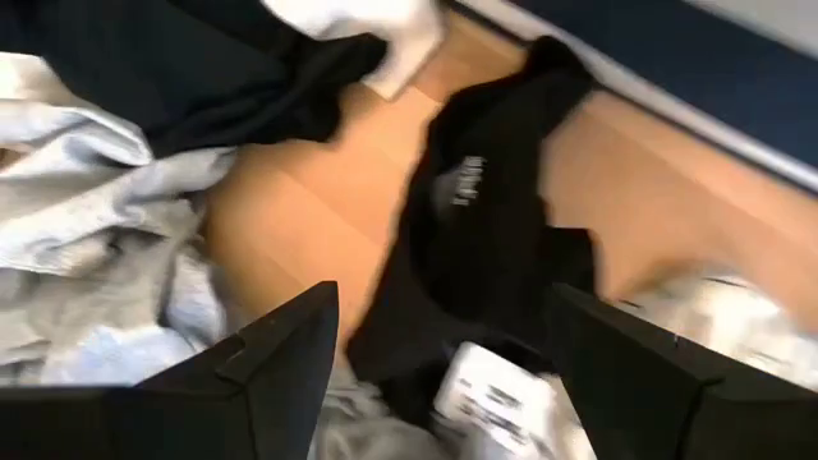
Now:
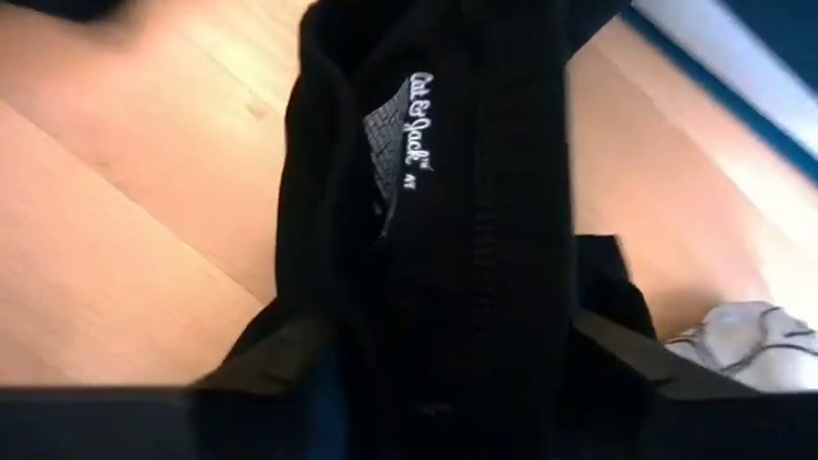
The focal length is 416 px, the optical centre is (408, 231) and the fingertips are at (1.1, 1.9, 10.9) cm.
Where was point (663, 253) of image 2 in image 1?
[652, 238]
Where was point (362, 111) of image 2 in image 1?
[439, 172]
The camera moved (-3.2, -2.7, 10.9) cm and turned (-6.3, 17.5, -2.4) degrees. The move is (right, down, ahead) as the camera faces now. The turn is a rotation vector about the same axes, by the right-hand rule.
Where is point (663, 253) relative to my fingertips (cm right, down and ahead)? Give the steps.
Match in image 1: (652, 238)
Lens distortion: small
With the camera's turn undone = (652, 238) rotated by (6.3, -17.5, 2.4) degrees = (504, 200)
Parallax in x = 504 - 663 = -159 px
Pixels from centre = 504 - 408 = 96 px
Depth = (focal length * move right - pixels from centre * move ahead) / parallax = (416 * (-3.2) - 96 * 10.9) / (-159) = (-1331.2 - 1046.4) / (-159) = -2377.6 / (-159) = 15.0 cm
Right of the camera = (x - centre x) * depth / focal length = (663 - 408) * 15.0 / 416 = 9.2 cm
Down from the camera = (y - centre y) * depth / focal length = (253 - 231) * 15.0 / 416 = 0.8 cm
From the fingertips = (right, down, depth) - fingertips = (9.2, 0.8, 15.0) - (1.1, 1.9, 10.9) = (8.1, -1.1, 4.1) cm
Is that point where the fingertips would close? no
